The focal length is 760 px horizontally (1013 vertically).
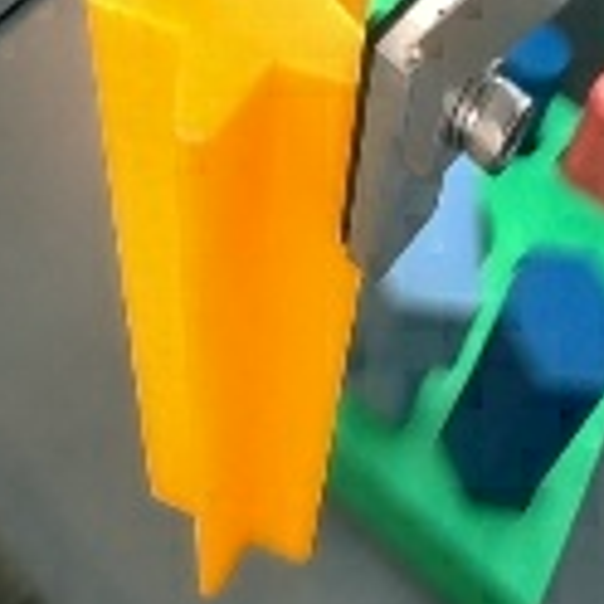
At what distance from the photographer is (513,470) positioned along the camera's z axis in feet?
1.132

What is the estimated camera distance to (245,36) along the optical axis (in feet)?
0.426

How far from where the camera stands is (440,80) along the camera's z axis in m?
0.109

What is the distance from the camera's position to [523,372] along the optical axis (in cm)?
30.2

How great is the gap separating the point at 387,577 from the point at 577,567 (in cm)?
10.2

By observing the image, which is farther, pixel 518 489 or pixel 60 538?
pixel 60 538

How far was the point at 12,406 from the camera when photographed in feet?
1.388

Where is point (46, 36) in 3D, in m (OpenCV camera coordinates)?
(-0.186, -0.146, 0.534)

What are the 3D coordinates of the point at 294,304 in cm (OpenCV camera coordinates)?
(-0.2, 0.0, 16.1)

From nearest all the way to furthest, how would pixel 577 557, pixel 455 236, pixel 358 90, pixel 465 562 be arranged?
pixel 358 90, pixel 455 236, pixel 465 562, pixel 577 557

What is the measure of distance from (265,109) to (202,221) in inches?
0.71

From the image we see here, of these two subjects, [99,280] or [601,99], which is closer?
[601,99]

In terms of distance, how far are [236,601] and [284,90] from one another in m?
0.305

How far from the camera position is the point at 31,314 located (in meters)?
0.446

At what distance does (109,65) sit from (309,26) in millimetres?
38

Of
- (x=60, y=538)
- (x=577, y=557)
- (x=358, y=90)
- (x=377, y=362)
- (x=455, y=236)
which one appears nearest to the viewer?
(x=358, y=90)

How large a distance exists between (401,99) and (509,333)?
206mm

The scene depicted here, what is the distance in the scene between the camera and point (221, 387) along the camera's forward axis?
0.165 meters

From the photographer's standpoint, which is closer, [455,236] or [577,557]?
[455,236]

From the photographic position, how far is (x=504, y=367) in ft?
1.022

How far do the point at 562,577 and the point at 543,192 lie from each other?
16.1 centimetres

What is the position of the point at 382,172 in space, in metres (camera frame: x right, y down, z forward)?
(0.013, -0.016, 0.122)

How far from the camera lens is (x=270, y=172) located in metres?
0.139
